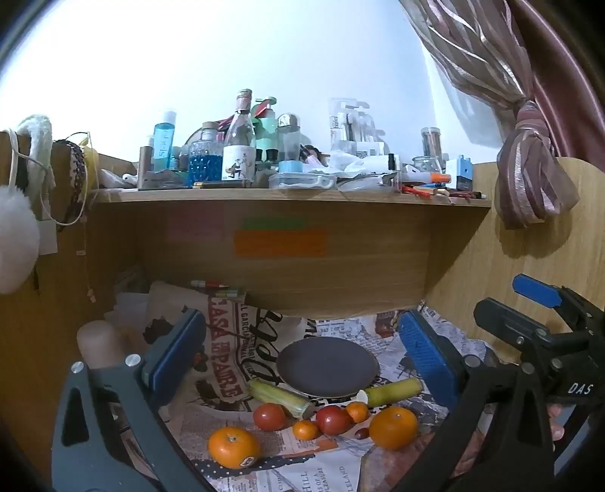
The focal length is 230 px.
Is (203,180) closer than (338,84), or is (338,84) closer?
(203,180)

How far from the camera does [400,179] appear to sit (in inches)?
13.27

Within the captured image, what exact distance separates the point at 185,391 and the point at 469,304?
0.61 metres

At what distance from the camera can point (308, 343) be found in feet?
1.58

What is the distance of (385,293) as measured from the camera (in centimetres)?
59.2

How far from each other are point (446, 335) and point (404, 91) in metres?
0.69

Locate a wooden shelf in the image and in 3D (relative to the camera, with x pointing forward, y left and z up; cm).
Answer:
(291, 197), at (30.2, 1.4, 6.1)

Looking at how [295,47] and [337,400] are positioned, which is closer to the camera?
[337,400]

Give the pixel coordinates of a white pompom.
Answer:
(15, 242)

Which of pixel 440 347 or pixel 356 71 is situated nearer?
pixel 440 347

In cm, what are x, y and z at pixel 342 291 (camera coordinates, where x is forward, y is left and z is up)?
(57.1, -10.1, -11.8)

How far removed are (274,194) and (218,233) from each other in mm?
259

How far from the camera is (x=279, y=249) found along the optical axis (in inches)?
20.87

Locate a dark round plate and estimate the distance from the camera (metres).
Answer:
(327,365), 0.416 metres

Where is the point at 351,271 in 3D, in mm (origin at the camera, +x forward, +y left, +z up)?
(566, -121, -67)

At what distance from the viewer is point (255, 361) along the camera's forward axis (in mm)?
432

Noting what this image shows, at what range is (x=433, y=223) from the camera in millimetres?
571

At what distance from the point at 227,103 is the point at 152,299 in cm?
46.8

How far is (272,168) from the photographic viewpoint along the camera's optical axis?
1.200 ft

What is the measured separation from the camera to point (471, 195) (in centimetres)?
35.6
